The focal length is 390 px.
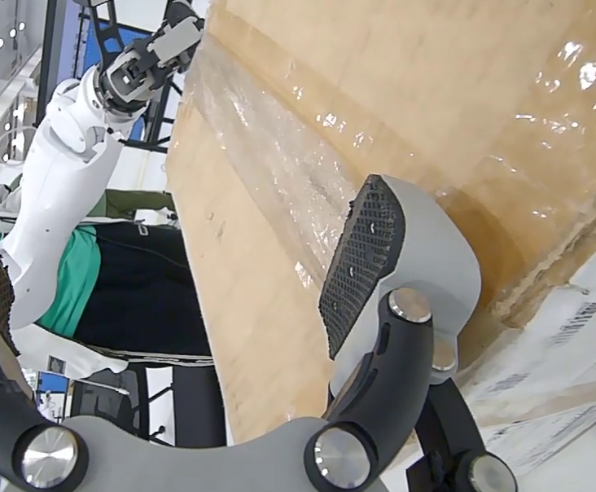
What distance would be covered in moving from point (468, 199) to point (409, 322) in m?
0.043

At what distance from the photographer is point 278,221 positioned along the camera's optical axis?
0.188 m

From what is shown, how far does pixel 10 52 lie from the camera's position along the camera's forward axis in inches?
177.29

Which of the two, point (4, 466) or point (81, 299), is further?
point (81, 299)

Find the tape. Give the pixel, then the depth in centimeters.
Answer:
(291, 132), 18.0 centimeters

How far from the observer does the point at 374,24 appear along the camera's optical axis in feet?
0.459

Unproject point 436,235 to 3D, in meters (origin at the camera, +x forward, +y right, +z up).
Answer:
(0.088, 0.028, 0.002)

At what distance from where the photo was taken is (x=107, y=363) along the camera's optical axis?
81.0 centimetres

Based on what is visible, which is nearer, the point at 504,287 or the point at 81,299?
the point at 504,287

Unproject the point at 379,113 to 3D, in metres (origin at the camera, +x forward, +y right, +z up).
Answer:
(0.136, 0.027, 0.045)

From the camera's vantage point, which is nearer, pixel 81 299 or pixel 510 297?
pixel 510 297

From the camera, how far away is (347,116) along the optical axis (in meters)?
0.149

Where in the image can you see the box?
(454,18)

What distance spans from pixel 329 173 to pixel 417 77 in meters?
0.048

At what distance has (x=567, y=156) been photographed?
0.310ft

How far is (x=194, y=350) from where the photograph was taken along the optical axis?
944mm

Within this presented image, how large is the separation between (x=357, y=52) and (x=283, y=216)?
0.077 m

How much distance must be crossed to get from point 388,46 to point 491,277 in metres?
0.084

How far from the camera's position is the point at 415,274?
0.085 m
